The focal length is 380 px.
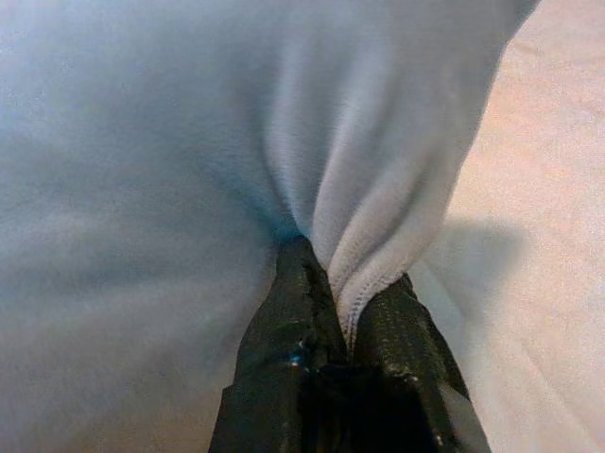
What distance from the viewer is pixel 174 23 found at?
0.077 m

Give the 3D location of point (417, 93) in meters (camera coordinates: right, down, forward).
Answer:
(0.025, -0.027, 0.081)

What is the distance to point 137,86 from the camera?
7.9cm

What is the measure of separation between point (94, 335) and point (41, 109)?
0.049 m

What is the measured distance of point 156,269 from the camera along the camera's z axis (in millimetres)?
86

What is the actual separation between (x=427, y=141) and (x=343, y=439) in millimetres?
60

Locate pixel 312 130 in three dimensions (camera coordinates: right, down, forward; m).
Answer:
(0.002, -0.019, 0.081)

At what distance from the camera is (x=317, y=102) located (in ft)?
0.261

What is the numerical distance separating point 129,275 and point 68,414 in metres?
0.028

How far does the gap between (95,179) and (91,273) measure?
2.0 cm

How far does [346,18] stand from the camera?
0.253ft

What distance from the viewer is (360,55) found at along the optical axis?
0.078m

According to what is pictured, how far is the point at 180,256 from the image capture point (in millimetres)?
89

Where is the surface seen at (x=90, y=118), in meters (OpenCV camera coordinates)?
(-0.044, -0.022, 0.080)

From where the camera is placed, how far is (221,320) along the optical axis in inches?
3.63

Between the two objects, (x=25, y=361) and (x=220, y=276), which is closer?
(x=25, y=361)

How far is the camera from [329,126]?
80 millimetres

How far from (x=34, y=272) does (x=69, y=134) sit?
2.9 centimetres

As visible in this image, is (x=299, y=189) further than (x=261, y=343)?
Yes

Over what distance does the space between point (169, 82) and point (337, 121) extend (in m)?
0.036
